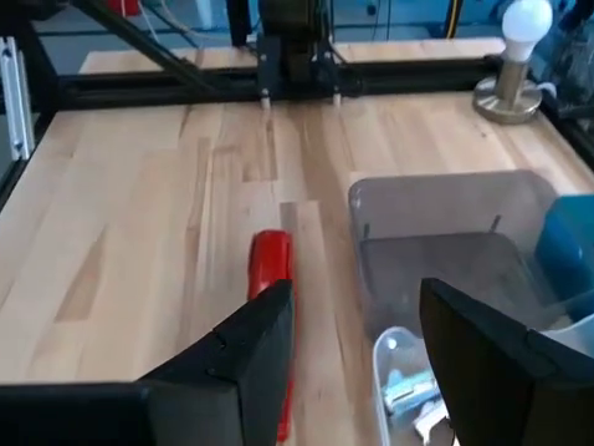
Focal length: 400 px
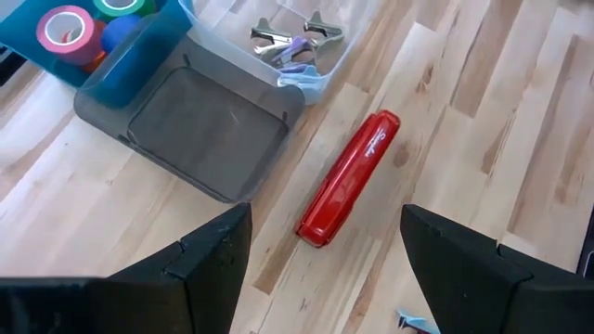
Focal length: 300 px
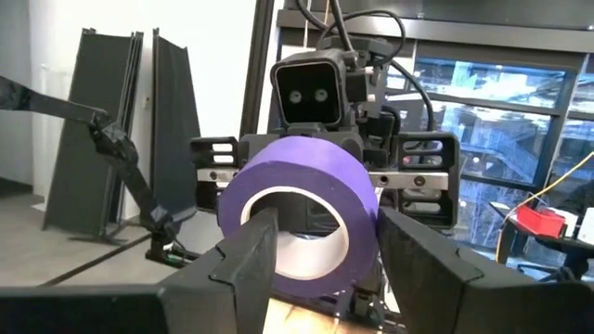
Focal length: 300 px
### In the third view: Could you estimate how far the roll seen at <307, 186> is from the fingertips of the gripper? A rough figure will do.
15 millimeters

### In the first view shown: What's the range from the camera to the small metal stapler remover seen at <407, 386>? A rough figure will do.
308 millimeters

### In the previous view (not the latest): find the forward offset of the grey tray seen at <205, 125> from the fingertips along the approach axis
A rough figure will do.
271 millimeters

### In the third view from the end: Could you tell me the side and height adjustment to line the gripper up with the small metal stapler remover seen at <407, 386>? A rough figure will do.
right: 53 millimeters, down: 169 millimeters

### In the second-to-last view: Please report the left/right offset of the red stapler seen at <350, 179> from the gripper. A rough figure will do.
right: 43 millimeters

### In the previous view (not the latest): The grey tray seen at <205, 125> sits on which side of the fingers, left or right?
left

